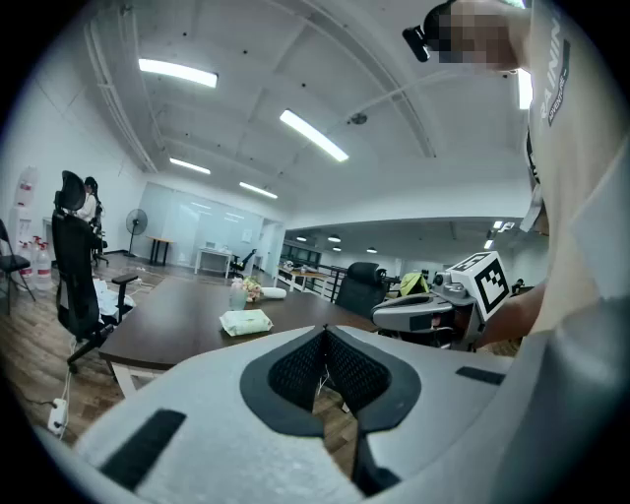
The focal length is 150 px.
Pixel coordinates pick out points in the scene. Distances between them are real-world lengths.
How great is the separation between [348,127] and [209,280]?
484.1 cm

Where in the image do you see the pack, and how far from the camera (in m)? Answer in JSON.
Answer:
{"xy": [246, 320], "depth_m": 0.488}

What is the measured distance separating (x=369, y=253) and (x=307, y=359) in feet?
17.405

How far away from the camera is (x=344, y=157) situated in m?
2.205

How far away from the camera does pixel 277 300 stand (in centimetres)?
98.5

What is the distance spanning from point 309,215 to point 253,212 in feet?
7.510

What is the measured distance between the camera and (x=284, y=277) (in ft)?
18.366

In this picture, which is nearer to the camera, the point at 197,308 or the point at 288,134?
the point at 197,308

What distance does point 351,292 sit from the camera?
1.256 metres

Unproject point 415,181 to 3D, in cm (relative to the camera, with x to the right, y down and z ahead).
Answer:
(182.1, -133.8, 237.7)

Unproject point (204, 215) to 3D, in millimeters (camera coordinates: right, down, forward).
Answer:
(-3942, -1272, 4277)

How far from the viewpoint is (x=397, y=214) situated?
8.652 ft

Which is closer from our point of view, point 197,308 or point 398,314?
point 398,314

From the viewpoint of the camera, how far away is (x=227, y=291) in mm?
880

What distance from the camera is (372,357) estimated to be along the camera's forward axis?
0.061 m

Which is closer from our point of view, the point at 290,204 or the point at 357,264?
the point at 357,264

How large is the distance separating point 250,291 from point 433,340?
2.920ft

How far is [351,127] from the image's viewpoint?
2.293 metres
